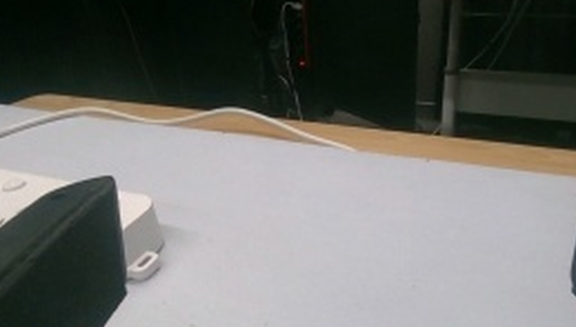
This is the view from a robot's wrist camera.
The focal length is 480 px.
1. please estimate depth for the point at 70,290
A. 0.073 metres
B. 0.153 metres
A.
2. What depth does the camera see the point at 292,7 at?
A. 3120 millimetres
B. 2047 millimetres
B.
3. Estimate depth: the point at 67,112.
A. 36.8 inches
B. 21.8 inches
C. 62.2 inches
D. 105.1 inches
B.
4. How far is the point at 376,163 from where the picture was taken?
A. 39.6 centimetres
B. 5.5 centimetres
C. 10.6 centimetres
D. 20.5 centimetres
A.
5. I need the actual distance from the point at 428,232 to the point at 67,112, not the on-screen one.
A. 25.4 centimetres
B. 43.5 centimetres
B.
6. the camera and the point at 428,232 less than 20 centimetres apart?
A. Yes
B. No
B.
